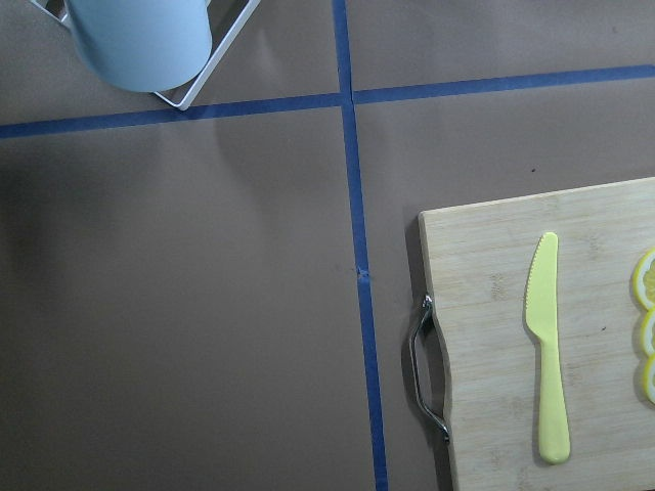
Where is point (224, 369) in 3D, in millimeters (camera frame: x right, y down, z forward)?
(-80, 94, 369)

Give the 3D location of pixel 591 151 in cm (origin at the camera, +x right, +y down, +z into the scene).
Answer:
(20.1, -7.4, 36.3)

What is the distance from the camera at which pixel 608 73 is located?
1.180 ft

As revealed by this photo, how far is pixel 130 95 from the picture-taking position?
358mm

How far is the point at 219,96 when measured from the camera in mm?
359

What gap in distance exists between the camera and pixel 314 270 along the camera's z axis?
36.6 centimetres

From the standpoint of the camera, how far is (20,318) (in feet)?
1.19

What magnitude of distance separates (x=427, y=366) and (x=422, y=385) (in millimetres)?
15

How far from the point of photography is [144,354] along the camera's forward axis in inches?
14.45

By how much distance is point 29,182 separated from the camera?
360 millimetres

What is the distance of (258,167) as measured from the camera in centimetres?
36.2

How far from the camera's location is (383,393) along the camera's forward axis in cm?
37.1

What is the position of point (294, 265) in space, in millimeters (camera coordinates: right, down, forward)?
(-26, 13, 366)

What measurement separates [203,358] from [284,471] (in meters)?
0.11

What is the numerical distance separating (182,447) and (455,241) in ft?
0.86

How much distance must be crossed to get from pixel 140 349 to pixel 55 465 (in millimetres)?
115

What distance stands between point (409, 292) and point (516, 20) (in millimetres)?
220

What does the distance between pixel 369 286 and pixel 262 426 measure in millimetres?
137
